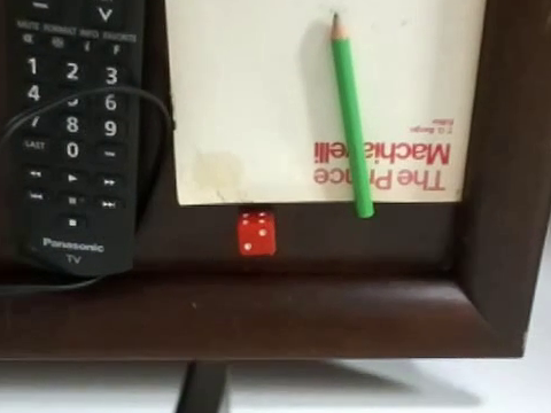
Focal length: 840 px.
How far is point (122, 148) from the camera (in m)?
0.34
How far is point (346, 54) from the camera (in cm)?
33.5
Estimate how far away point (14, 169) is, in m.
0.34
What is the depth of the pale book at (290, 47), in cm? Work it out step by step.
True size ≈ 12.4 cm
Edges: (169, 47), (478, 47)
Apparent size = 478 - 169 = 309 px
Distance from the camera = focal length * true size / apparent size = 840 * 12.4 / 309 = 33.7 cm
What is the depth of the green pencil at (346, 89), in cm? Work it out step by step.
True size ≈ 8.6 cm
Edges: (335, 14), (366, 218)
Apparent size = sqrt((366 - 335)^2 + (218 - 14)^2) = 206 px
Distance from the camera = focal length * true size / apparent size = 840 * 8.6 / 206 = 35.1 cm
